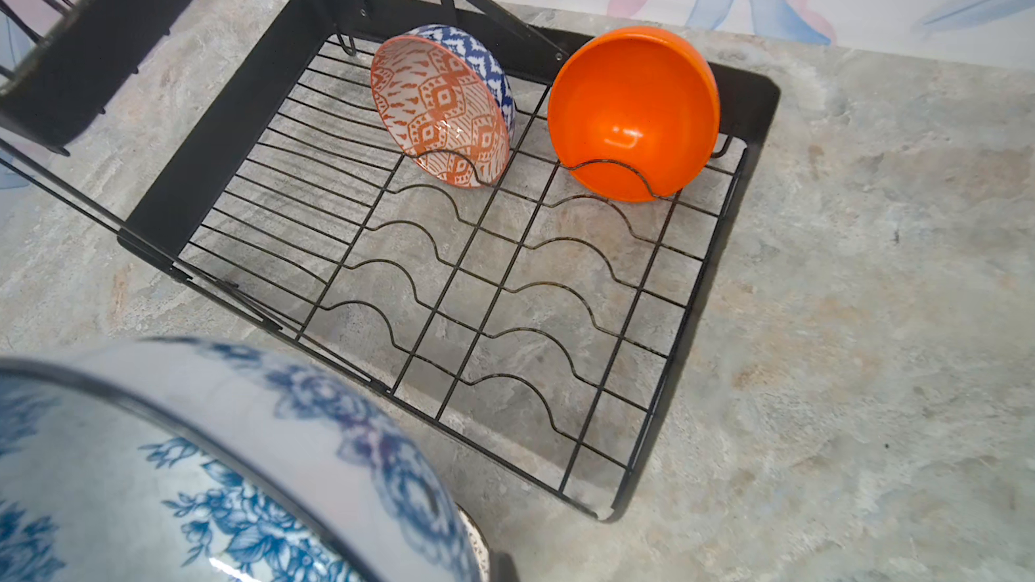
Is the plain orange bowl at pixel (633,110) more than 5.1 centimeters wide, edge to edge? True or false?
true
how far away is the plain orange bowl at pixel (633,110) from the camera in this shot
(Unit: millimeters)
about 308 millimeters
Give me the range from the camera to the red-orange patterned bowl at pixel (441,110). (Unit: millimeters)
about 367 millimeters
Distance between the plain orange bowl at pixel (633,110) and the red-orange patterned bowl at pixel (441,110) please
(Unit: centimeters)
about 15.3 centimeters
